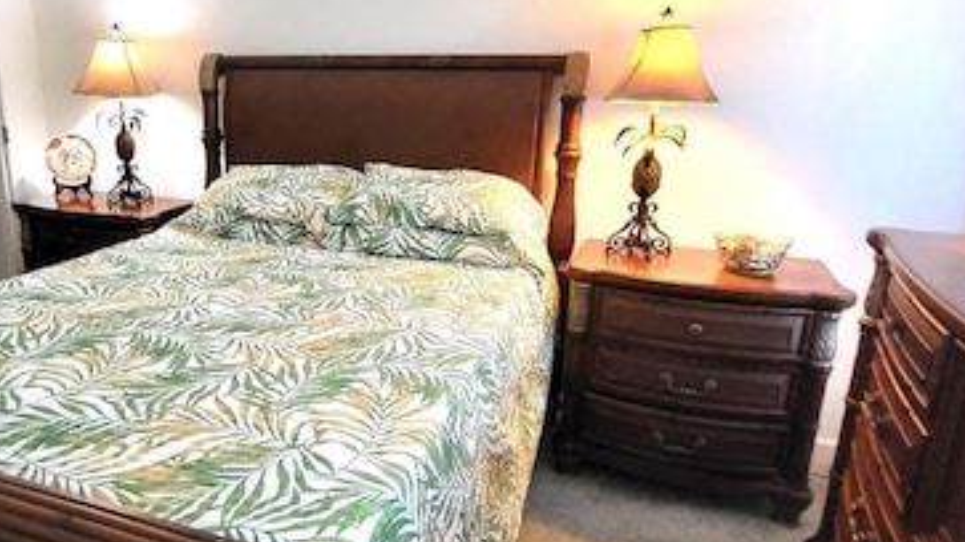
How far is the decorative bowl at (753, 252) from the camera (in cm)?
202.7
